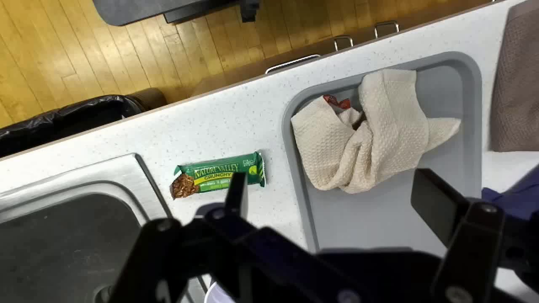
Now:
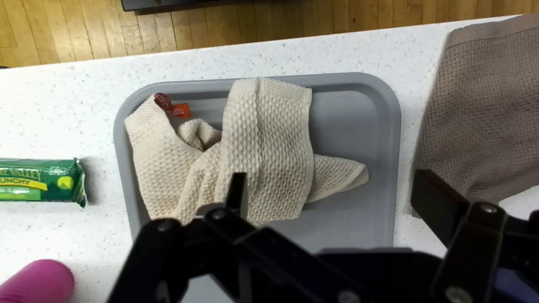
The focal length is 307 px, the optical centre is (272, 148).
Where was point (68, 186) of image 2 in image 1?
[255, 172]
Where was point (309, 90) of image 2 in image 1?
[414, 71]
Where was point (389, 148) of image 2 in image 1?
[474, 103]
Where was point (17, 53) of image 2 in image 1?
[77, 79]
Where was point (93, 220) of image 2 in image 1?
[265, 195]
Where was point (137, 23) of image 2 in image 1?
[177, 31]
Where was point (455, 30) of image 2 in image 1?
[516, 5]
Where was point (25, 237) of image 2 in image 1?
hidden
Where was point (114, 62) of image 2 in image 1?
[273, 78]
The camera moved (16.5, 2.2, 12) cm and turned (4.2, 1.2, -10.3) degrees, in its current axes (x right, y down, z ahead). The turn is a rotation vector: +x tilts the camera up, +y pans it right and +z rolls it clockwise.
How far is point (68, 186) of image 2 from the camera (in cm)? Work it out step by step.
In image 1: (255, 172)
Lens distortion: small
With the camera's turn undone = (255, 172) rotated by (-4.2, -1.2, 10.3) degrees = (242, 191)
Parallax in x = 242 - 68 = 174 px
Pixels from centre = 242 - 272 = -30 px
Depth = (focal length · move right - pixels from centre · move ahead) / parallax = (307 · 16.5 - (-30) · 12) / 174 = (5065.5 - (-360)) / 174 = 5425.5 / 174 = 31.2 cm
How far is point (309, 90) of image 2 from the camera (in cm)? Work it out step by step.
In image 1: (414, 71)
Lens distortion: small
With the camera's turn undone = (414, 71) rotated by (-4.2, -1.2, 10.3) degrees = (414, 120)
Parallax in x = 414 - 309 = 105 px
Pixels from centre = 414 - 272 = 142 px
Depth = (focal length · move right - pixels from centre · move ahead) / parallax = (307 · 16.5 - 142 · 12) / 105 = (5065.5 - 1704) / 105 = 3361.5 / 105 = 32.0 cm
